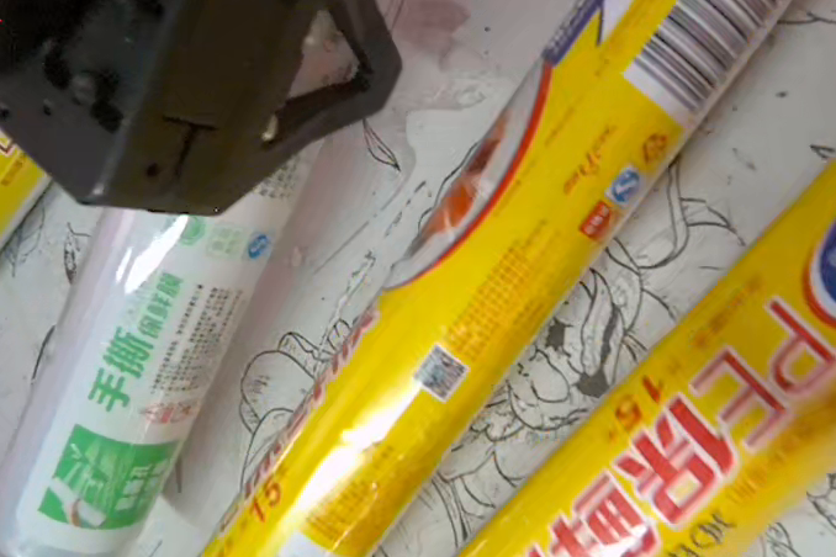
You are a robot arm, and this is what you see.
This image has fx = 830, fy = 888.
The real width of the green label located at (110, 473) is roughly 0.03 m.
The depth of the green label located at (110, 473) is 0.24 m.
